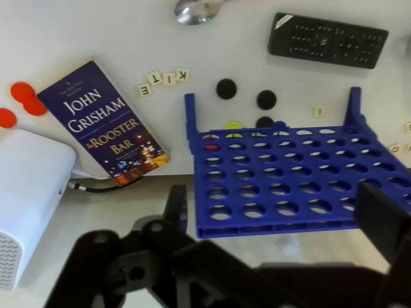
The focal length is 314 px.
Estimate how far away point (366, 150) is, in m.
0.401
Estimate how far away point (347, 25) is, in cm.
43.0
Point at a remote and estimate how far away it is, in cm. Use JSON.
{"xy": [328, 41], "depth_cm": 43.9}
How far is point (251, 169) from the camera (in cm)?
37.9
